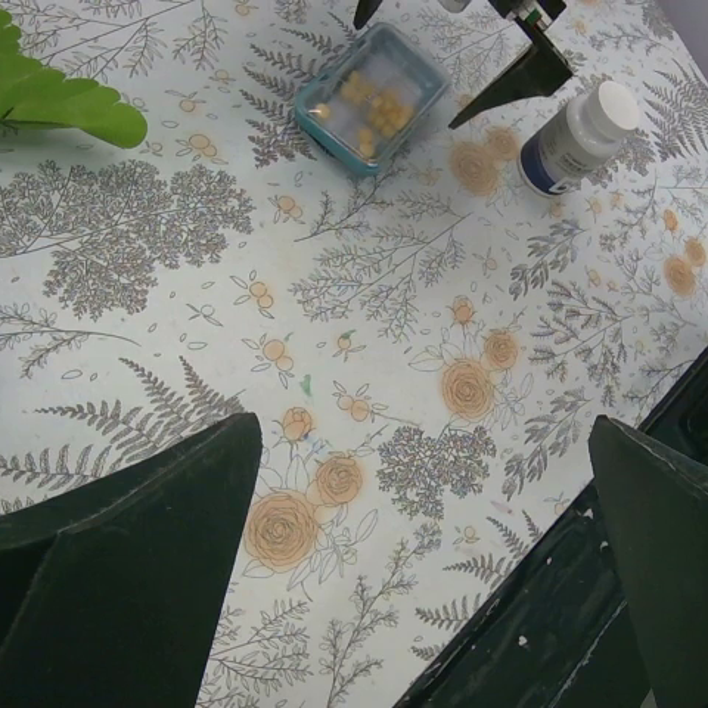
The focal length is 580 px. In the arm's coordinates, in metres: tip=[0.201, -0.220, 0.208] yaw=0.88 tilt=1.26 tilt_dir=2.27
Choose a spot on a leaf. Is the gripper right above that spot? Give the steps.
Leaf: pixel (18, 92)
Where the gripper would land: (256, 497)
Gap right in the picture ≈ -0.138 m
Gap up in the picture ≈ 0.172 m
Picture right, in the arm's axes = (cos(yaw), sin(yaw)) = (cos(0.88), sin(0.88)) = (0.637, 0.771)
Picture up, in the arm's axes = (-sin(yaw), cos(yaw)) = (-0.771, 0.637)
Move = gap right × picture right + gap up × picture up = -0.138 × (0.637, 0.771) + 0.172 × (-0.771, 0.637) = (-0.221, 0.003) m
Target = tip + move = (0.201, -0.220) + (-0.221, 0.003) = (-0.020, -0.217) m
Distance to move = √((-0.221)² + 0.003²) = 0.221 m
Lined up (within 0.02 m)? 0.221 ≥ 0.02, so no
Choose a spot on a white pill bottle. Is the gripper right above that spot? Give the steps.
White pill bottle: pixel (595, 121)
Where the gripper would land: (256, 497)
Gap right in the picture ≈ 0.179 m
Gap up in the picture ≈ 0.252 m
Picture right, in the arm's axes = (cos(yaw), sin(yaw)) = (cos(0.88), sin(0.88)) = (0.637, 0.771)
Picture up, in the arm's axes = (-sin(yaw), cos(yaw)) = (-0.771, 0.637)
Move = gap right × picture right + gap up × picture up = 0.179 × (0.637, 0.771) + 0.252 × (-0.771, 0.637) = (-0.080, 0.299) m
Target = tip + move = (0.201, -0.220) + (-0.080, 0.299) = (0.121, 0.079) m
Distance to move = √((-0.080)² + 0.299²) = 0.310 m
Lined up (within 0.02 m)? 0.310 ≥ 0.02, so no
